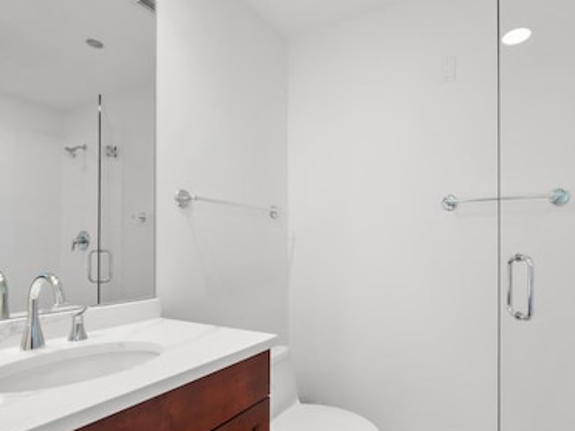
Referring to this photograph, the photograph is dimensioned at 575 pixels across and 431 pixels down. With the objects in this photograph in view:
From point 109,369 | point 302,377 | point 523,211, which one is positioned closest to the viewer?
point 109,369

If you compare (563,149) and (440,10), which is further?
(440,10)

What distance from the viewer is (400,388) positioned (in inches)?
64.9

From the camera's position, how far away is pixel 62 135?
49.4 inches

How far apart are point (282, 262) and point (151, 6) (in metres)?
1.24

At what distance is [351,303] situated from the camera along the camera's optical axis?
1.85 meters

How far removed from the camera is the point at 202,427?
30.7 inches

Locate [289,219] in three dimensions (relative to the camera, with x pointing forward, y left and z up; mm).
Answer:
(2116, -33, -34)

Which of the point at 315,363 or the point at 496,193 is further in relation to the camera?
the point at 315,363

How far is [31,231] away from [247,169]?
2.99 feet

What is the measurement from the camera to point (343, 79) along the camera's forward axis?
1973 mm

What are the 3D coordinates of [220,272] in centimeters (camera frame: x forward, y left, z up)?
(167, 28, -26)

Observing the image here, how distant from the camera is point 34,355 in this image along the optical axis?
95 centimetres

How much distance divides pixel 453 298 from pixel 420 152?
703mm

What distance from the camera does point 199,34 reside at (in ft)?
5.48

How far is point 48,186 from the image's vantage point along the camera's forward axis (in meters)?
1.21

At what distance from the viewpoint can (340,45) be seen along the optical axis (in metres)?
2.01

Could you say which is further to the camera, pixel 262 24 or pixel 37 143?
pixel 262 24

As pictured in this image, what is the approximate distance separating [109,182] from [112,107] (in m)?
0.25

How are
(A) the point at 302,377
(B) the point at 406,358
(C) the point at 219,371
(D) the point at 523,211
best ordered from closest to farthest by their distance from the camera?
(C) the point at 219,371
(D) the point at 523,211
(B) the point at 406,358
(A) the point at 302,377

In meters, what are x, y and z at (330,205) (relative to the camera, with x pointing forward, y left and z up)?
(1.96, -0.25, 0.04)

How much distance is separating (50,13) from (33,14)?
0.05 metres

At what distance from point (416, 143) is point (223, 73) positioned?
36.7 inches
